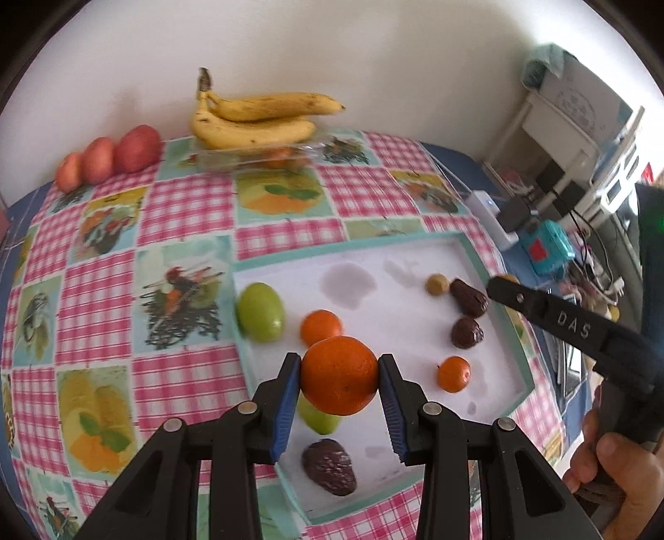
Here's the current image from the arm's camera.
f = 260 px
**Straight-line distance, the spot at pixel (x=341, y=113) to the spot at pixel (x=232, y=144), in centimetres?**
25.6 cm

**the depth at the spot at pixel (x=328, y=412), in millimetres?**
109 mm

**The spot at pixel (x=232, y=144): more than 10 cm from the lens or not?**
yes

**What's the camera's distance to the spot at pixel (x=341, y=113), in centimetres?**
39.6 cm

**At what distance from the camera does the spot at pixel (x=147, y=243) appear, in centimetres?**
22.6 cm

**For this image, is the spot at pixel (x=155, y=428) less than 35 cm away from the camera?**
yes

